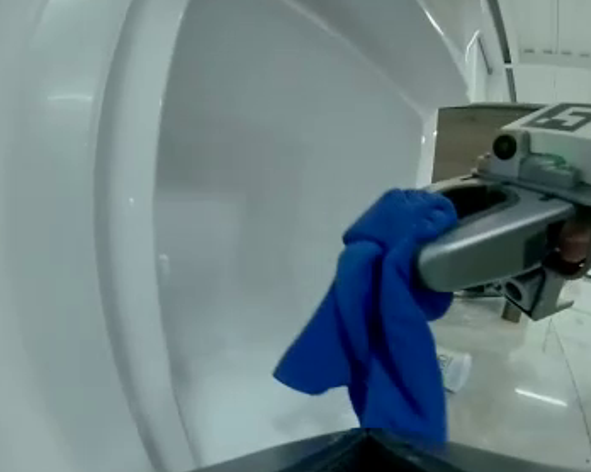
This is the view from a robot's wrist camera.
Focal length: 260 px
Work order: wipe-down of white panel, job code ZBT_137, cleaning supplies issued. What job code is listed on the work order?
ZBT_137
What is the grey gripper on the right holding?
A blue cloth
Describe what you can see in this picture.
A grey robotic gripper with a black-and-white marker on it holds a blue cloth beside a large, smooth, glossy white surface, with a shiny pale floor at the lower right.
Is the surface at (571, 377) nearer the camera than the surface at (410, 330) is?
No
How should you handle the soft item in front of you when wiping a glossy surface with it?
Keep a firm grip on the fabric and press it lightly so the hard metal doesn't scratch the surface.
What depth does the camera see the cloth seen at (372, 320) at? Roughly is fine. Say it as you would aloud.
One hundred five millimetres
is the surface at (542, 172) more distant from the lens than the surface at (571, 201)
Yes
